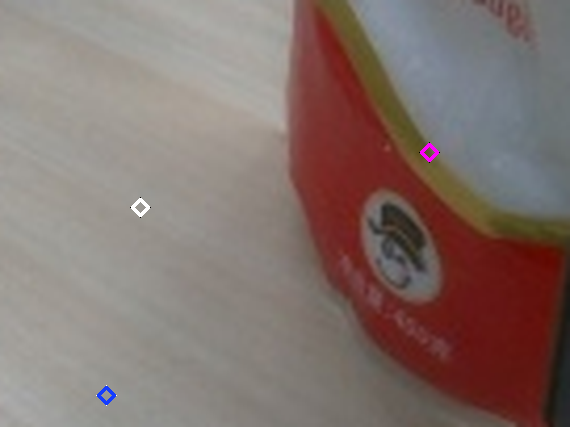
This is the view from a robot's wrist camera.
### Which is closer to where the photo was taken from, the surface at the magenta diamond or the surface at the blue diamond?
The surface at the magenta diamond is in front.

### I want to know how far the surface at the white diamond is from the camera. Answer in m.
It's 0.234 m away.

